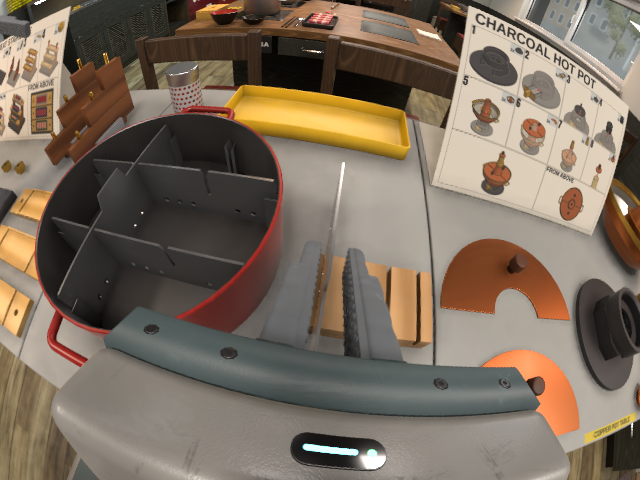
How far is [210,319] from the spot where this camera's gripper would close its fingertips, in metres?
0.110

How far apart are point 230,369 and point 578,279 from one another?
1.847 ft

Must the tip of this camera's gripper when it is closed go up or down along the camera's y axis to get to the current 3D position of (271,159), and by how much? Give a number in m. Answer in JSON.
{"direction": "up", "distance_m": 0.100}

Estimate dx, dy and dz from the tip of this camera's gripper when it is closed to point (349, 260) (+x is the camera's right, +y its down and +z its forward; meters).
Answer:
(0.010, -0.001, -0.024)

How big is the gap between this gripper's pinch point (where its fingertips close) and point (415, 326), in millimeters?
125

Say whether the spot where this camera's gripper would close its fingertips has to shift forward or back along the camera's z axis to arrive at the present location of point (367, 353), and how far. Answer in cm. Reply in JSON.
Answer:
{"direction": "back", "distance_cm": 11.3}

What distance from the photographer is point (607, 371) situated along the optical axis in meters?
0.248

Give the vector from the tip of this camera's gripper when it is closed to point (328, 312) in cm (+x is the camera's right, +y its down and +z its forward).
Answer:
(-0.1, 5.4, 5.6)

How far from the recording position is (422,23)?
1.292 metres

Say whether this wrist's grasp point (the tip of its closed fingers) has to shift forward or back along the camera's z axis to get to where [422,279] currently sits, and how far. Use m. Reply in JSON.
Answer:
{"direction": "forward", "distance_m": 0.086}

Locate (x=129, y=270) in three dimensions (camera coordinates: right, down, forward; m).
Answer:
(-0.225, 0.036, 0.283)

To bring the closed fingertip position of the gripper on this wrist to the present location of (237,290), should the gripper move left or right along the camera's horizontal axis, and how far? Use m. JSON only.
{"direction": "left", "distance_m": 0.075}

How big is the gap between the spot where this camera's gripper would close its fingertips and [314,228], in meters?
0.146

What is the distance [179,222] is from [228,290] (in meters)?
0.173

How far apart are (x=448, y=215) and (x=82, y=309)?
47.8 centimetres

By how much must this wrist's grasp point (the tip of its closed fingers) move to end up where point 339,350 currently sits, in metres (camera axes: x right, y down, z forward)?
(0.011, 0.096, 0.063)

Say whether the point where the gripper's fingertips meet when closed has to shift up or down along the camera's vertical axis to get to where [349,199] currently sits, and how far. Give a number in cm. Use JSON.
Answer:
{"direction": "up", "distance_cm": 7.0}

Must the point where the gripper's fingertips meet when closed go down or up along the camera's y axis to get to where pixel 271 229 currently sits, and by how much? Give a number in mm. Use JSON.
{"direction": "up", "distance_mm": 23}

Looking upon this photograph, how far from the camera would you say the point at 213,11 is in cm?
85.2

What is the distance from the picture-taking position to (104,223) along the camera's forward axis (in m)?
0.243
